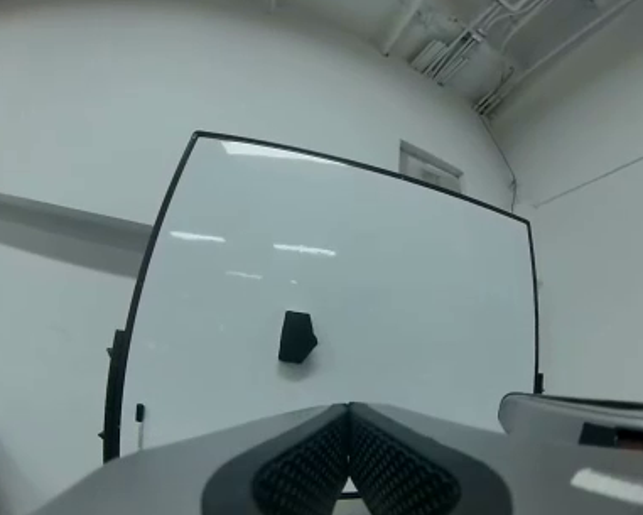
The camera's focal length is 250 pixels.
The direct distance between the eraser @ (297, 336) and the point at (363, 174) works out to 19.7in.
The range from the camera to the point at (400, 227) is 27.8in.
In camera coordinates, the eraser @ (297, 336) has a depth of 21.0in.
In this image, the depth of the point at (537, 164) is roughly 54.3in.
